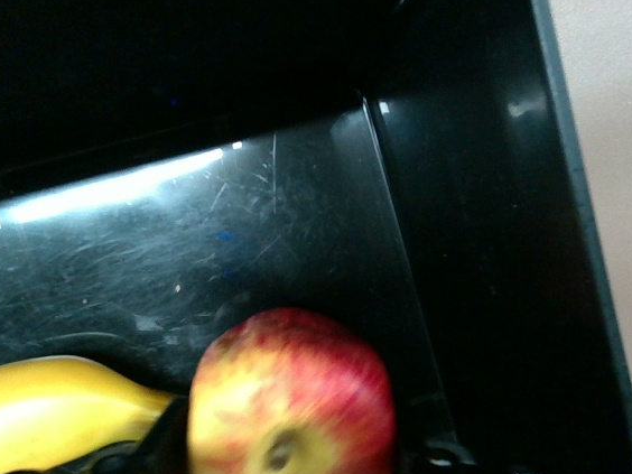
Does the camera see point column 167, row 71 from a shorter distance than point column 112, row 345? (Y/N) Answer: Y
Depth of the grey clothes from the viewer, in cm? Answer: not in view
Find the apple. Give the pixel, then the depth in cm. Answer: column 290, row 414, 12 centimetres
